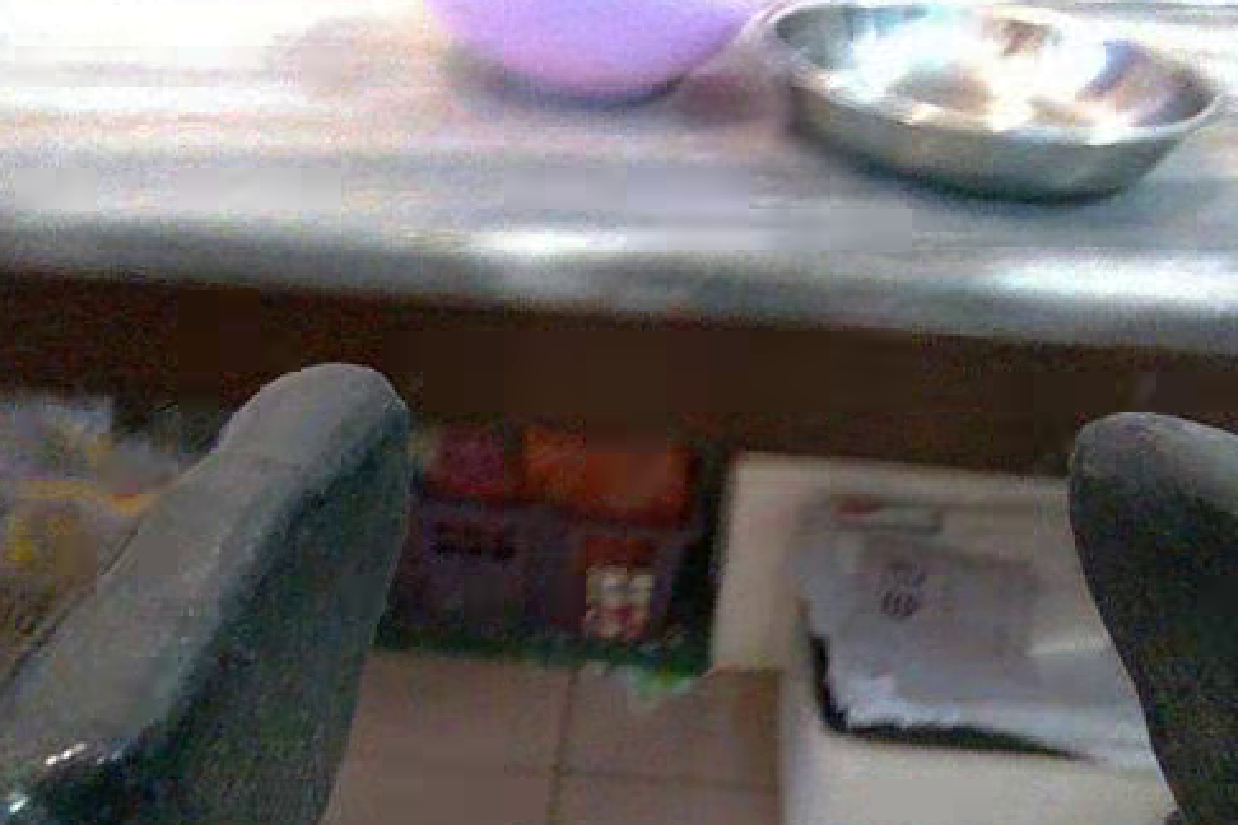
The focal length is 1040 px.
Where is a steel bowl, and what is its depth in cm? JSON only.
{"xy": [976, 98], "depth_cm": 38.7}
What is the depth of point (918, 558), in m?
0.833
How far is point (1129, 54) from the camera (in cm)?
38.4
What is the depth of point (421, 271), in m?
0.287
